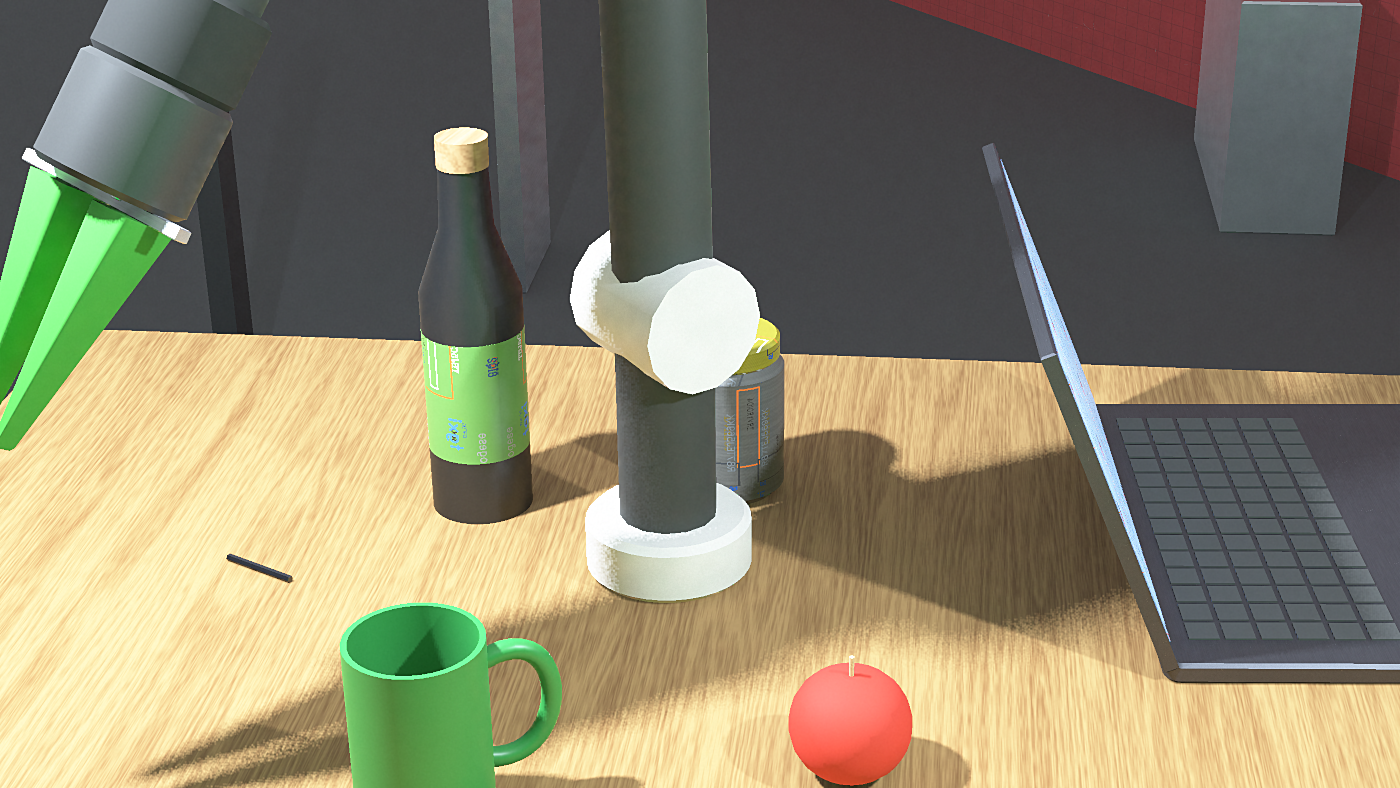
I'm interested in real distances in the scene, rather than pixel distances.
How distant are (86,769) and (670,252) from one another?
0.391m

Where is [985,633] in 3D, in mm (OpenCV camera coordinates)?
(154, 129, 1175)

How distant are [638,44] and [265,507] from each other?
0.405m

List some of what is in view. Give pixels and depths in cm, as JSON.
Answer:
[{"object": "mug", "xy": [435, 707], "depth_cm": 97.2}, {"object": "laptop", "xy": [1236, 514], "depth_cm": 126.4}]

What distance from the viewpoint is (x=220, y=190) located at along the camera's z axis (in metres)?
3.240

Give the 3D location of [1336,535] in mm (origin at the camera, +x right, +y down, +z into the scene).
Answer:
(362, 81, 1241)

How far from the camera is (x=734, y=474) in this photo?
4.240ft

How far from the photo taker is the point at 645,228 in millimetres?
1130

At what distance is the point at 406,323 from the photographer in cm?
370.3

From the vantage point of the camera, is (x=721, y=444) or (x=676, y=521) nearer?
(x=676, y=521)

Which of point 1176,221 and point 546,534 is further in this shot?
point 1176,221

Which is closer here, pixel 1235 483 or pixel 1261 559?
pixel 1261 559

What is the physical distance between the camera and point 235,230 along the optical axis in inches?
130.39

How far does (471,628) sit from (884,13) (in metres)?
4.558

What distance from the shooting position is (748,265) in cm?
392.0

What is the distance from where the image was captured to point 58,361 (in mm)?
970

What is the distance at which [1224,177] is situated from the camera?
13.107 ft

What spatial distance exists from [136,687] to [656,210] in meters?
0.368
